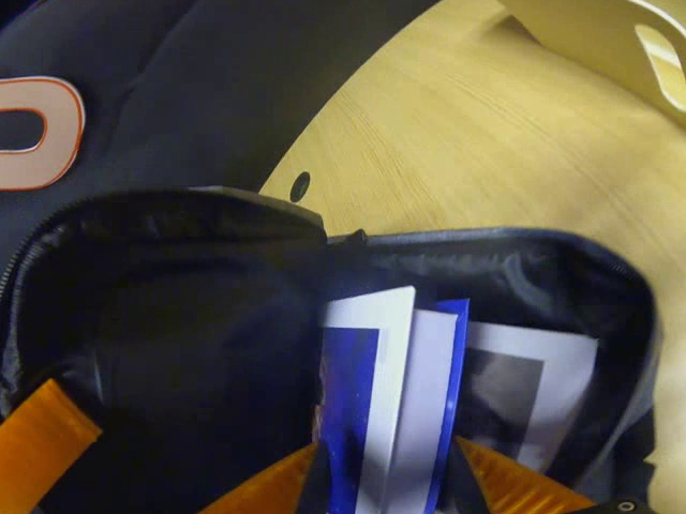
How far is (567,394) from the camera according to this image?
13.3 centimetres

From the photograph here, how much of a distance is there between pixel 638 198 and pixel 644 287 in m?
0.07

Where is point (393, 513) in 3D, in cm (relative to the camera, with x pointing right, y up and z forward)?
(1.9, -11.7, 10.1)

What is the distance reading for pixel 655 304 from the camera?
12.9 cm

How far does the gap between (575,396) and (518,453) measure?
0.159 ft

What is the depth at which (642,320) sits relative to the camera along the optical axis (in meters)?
0.12

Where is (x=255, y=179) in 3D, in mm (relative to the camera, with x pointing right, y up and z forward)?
(-156, 161, 590)

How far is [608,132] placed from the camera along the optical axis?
171 millimetres

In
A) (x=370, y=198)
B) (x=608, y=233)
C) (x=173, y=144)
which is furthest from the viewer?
(x=173, y=144)

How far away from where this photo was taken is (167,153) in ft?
1.52

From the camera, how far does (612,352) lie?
126 mm

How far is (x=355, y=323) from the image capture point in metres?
0.17

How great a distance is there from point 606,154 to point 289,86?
45.2cm

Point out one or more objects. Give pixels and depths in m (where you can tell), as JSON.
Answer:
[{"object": "blue-and-white book", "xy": [396, 425], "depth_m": 0.111}, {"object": "grey schoolbag", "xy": [165, 265]}]

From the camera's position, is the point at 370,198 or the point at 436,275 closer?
the point at 436,275

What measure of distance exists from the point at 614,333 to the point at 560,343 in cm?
3.1

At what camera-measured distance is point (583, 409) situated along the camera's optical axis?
0.12 meters

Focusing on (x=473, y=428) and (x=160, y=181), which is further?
(x=160, y=181)
